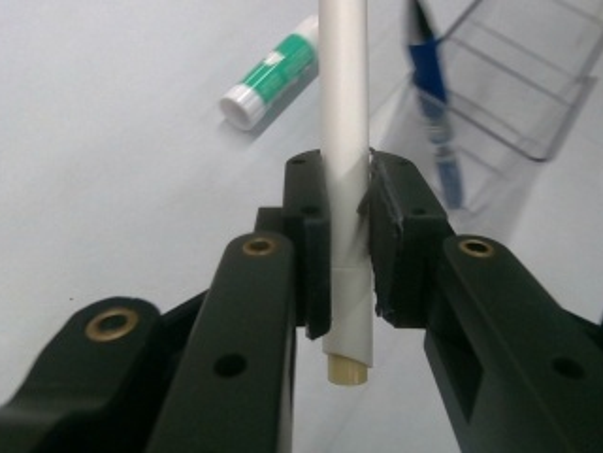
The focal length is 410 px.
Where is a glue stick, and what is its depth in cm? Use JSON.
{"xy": [244, 104], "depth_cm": 24.0}
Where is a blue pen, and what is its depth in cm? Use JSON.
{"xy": [423, 42], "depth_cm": 13.8}
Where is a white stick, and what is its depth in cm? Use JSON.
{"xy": [342, 168], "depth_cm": 9.3}
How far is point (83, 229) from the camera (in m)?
0.219
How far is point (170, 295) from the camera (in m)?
0.210
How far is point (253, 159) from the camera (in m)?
0.252
